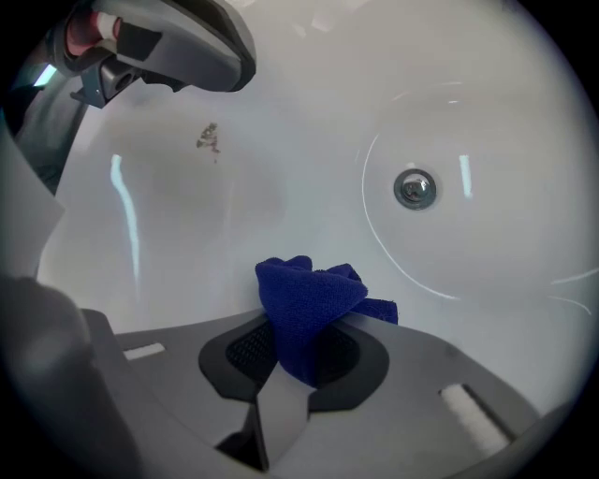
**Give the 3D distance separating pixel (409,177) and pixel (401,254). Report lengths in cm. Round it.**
13 centimeters

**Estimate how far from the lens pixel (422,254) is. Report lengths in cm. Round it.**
16 centimeters

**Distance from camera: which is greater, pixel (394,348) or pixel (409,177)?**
pixel (409,177)

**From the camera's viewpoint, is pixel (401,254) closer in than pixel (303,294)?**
no

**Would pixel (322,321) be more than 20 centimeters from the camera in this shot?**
no

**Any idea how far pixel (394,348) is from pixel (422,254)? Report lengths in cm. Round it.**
18 centimeters

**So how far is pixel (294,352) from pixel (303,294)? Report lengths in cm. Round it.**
4 centimeters

